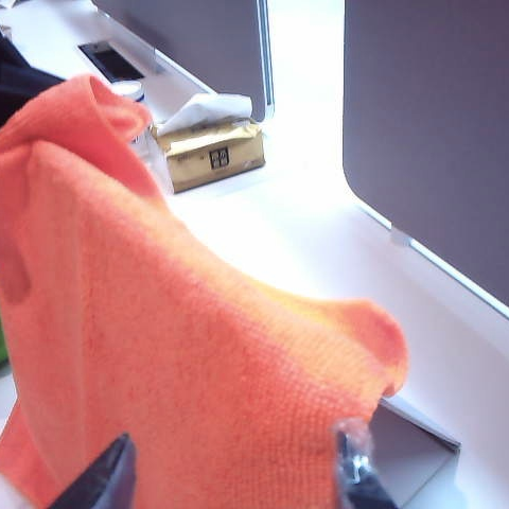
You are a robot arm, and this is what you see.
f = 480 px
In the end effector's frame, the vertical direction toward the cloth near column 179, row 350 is down.
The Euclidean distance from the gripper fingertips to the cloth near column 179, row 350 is 7.8 cm.
